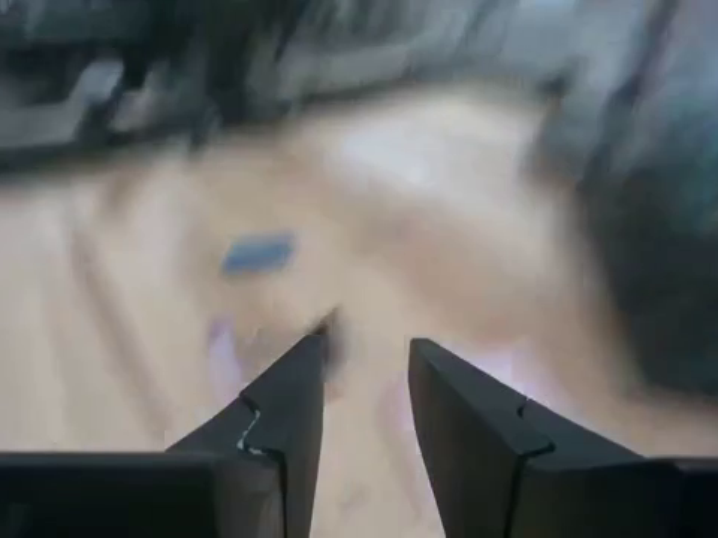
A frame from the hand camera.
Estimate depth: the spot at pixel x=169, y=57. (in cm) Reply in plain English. Roughly 53.3 cm from the viewpoint.
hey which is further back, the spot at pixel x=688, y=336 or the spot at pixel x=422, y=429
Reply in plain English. I'd go with the spot at pixel x=688, y=336.
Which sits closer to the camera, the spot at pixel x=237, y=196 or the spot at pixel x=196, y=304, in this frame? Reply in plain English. The spot at pixel x=196, y=304, I think.
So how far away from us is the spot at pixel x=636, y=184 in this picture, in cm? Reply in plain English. 44.3 cm, roughly.
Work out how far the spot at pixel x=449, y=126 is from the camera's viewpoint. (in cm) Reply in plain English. It's about 63.1 cm away.
